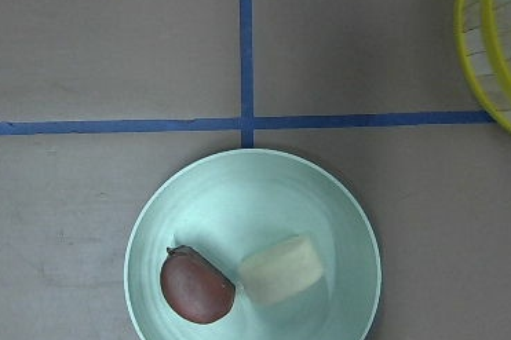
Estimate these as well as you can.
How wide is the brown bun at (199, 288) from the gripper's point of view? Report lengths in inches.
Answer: Just about 2.4 in.
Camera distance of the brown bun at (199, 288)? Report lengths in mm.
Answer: Somewhere near 480 mm.
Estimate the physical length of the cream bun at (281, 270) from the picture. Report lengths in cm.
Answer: Around 6.1 cm, longest side.
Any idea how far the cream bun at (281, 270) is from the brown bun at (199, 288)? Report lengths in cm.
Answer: 6.4 cm
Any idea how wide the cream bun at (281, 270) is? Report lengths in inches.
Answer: It measures about 1.6 in.
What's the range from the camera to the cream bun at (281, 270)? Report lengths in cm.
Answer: Estimated at 48.0 cm.
